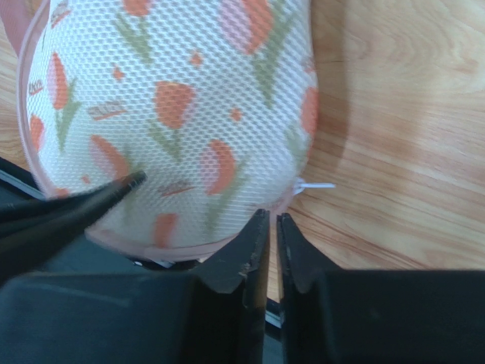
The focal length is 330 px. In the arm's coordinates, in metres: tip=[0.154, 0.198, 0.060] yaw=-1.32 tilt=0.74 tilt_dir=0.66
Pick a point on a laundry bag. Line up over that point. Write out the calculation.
Laundry bag: at (174, 114)
Going straight down, the gripper lands at: (298, 195)
Error right in the picture ≈ -0.048 m
Error up in the picture ≈ 0.047 m
Picture right, in the arm's axes = (cos(yaw), sin(yaw)) = (cos(-1.32), sin(-1.32)) = (0.248, -0.969)
Picture up, in the arm's axes = (-sin(yaw), cos(yaw)) = (0.969, 0.248)
Move = error right · picture right + error up · picture up = -0.048 · (0.248, -0.969) + 0.047 · (0.969, 0.248) = (0.034, 0.058) m
Target = tip + move = (0.154, 0.198) + (0.034, 0.058) = (0.188, 0.256) m
Length of the move = √(0.034² + 0.058²) = 0.067 m
Lined up before moving (within 0.02 m)? 0.067 ≥ 0.02, so no
